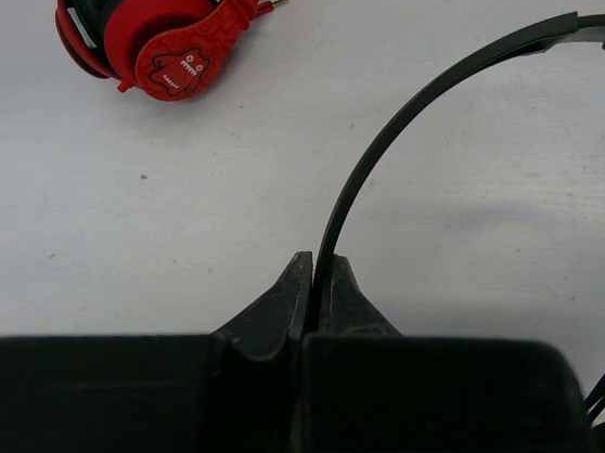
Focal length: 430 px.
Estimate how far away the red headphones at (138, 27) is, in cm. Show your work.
True span ≈ 13.4 cm
Edge pixels: (58, 27), (247, 27)
Span in pixels = 247 - 58 = 189 px
Depth = focal length × true span / span in pixels = 430 × 13.4 / 189 = 30.5 cm
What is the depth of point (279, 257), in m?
0.32
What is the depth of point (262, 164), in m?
0.33
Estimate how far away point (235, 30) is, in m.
0.31
